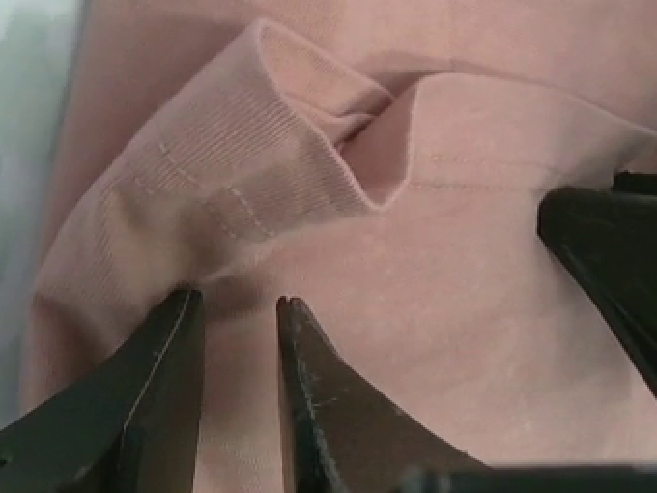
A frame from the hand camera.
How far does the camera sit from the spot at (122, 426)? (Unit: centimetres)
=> 8.4
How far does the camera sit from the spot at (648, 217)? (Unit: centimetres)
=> 18.7
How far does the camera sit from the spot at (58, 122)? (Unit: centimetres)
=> 12.6
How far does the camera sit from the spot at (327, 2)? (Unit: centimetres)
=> 14.5
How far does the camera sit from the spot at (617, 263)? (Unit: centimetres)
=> 19.5
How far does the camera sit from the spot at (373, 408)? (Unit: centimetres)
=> 9.2
